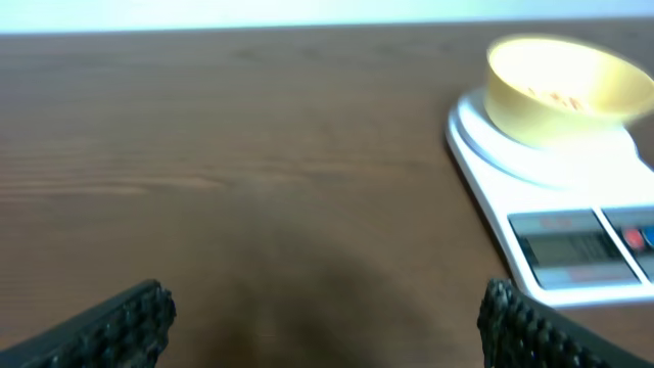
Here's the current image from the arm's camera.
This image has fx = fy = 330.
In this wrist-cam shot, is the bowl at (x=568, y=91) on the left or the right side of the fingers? right
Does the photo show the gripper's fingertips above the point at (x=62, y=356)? yes
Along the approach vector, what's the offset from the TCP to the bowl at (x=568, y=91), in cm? 23.8
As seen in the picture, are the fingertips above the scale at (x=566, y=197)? no
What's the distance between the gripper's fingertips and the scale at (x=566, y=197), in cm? 23.5
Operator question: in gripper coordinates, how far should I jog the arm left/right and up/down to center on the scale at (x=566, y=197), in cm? right by 17.8 / down by 4.5
